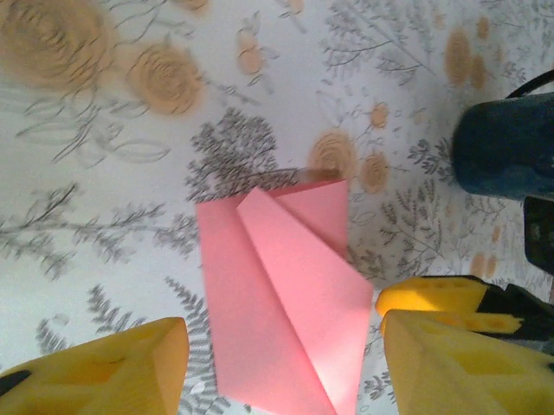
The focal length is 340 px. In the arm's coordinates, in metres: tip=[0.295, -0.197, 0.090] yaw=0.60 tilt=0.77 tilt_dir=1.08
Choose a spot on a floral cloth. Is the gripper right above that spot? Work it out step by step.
Floral cloth: at (147, 108)
Going straight down, the gripper lands at: (177, 270)
Gap right in the picture ≈ -0.009 m
Gap up in the picture ≈ 0.069 m
Picture right, in the arm's axes = (cos(yaw), sin(yaw)) = (cos(0.60), sin(0.60)) = (0.825, 0.565)
Picture up, in the arm's axes = (-sin(yaw), cos(yaw)) = (-0.565, 0.825)
Move = gap right × picture right + gap up × picture up = -0.009 × (0.825, 0.565) + 0.069 × (-0.565, 0.825) = (-0.046, 0.052) m
Target = tip + move = (0.295, -0.197) + (-0.046, 0.052) = (0.249, -0.145) m
Distance to move = √((-0.046)² + 0.052²) = 0.069 m
Lined up (within 0.02 m)? 0.069 ≥ 0.02, so no
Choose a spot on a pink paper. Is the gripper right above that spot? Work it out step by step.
Pink paper: at (264, 367)
Going straight down, the gripper lands at: (177, 270)
Gap right in the picture ≈ 0.048 m
Gap up in the picture ≈ -0.068 m
Picture right, in the arm's axes = (cos(yaw), sin(yaw)) = (cos(0.60), sin(0.60)) = (0.825, 0.565)
Picture up, in the arm's axes = (-sin(yaw), cos(yaw)) = (-0.565, 0.825)
Move = gap right × picture right + gap up × picture up = 0.048 × (0.825, 0.565) + (-0.068) × (-0.565, 0.825) = (0.078, -0.029) m
Target = tip + move = (0.295, -0.197) + (0.078, -0.029) = (0.373, -0.226) m
Distance to move = √(0.078² + (-0.029)²) = 0.083 m
Lined up (within 0.02 m)? 0.083 ≥ 0.02, so no
